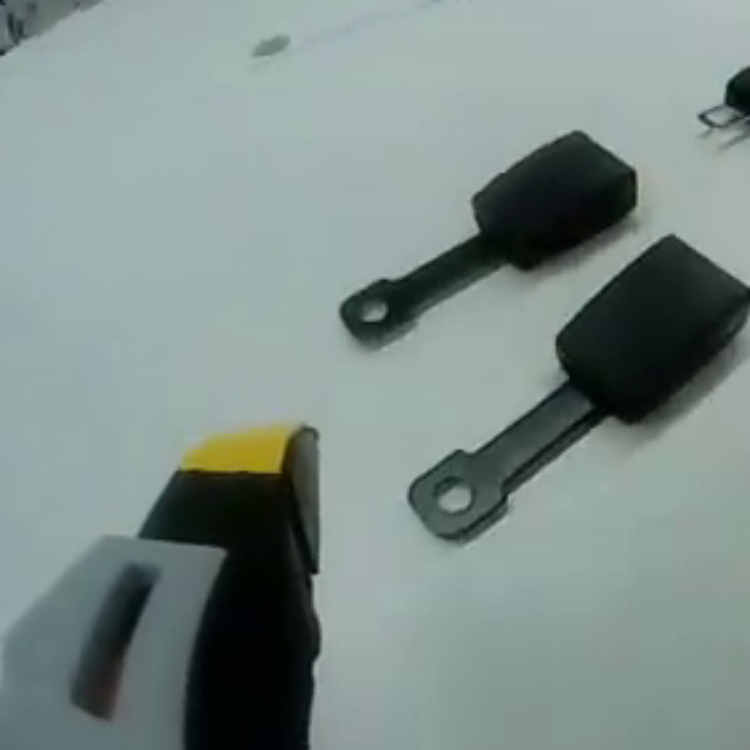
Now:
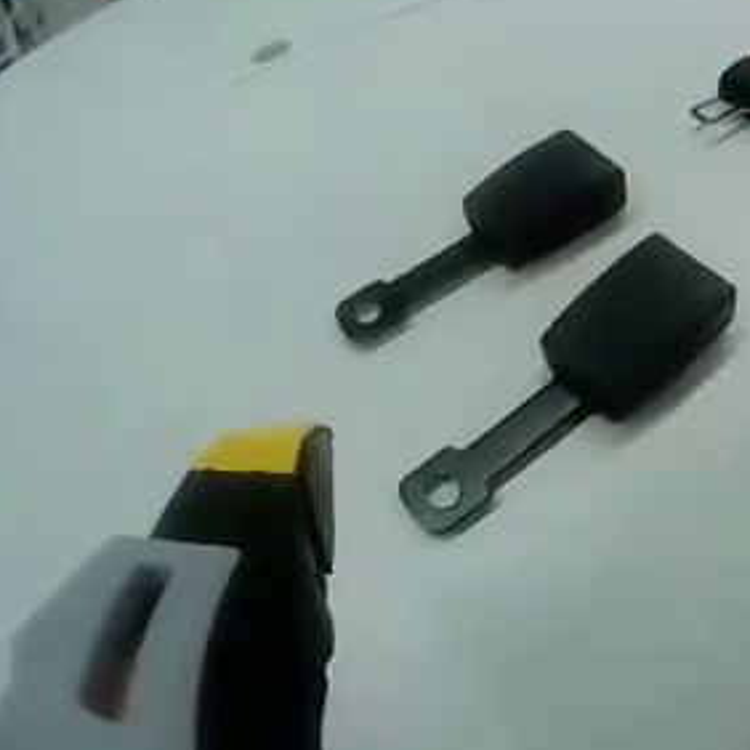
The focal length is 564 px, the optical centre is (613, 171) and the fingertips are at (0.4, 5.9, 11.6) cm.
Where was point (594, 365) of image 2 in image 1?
[608, 367]
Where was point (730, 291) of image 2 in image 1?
[746, 293]
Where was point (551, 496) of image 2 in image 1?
[565, 499]
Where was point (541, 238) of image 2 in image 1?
[551, 238]
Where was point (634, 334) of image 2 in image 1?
[648, 336]
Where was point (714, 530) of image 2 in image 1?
[728, 535]
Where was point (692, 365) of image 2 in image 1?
[706, 368]
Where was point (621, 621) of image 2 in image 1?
[634, 628]
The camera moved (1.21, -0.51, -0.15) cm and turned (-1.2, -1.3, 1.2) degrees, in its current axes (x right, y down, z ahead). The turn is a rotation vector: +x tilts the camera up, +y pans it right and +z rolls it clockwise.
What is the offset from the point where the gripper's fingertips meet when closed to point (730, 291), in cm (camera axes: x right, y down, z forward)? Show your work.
In image 1: (746, 293)
Lens distortion: too large to triangulate
Estimated depth ~ 23.1 cm
Right of the camera ~ 4.9 cm
Down from the camera ~ 5.1 cm
From the fingertips = (right, down, depth) - fingertips = (4.9, 5.1, 23.1) - (0.4, 5.9, 11.6) = (4.5, -0.8, 11.5) cm
Between the fingers? no
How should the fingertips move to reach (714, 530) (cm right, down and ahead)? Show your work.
In image 1: (728, 535)
Lens distortion: too large to triangulate
Estimated depth ~ 17.1 cm
Right of the camera ~ 3.6 cm
Down from the camera ~ 12.9 cm
From the fingertips = (right, down, depth) - fingertips = (3.6, 12.9, 17.1) - (0.4, 5.9, 11.6) = (3.2, 7.0, 5.5) cm
Between the fingers? no
